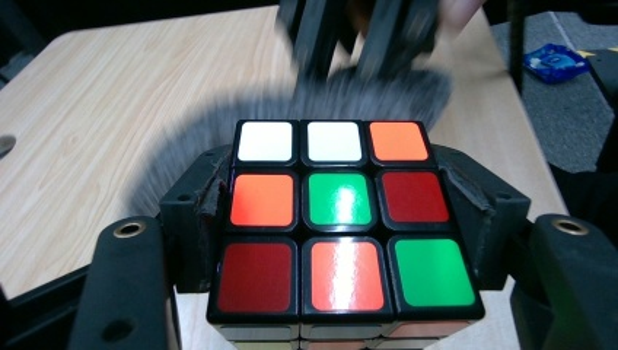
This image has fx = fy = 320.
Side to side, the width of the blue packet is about sixteen centimetres.
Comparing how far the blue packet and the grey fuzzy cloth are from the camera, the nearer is the grey fuzzy cloth.
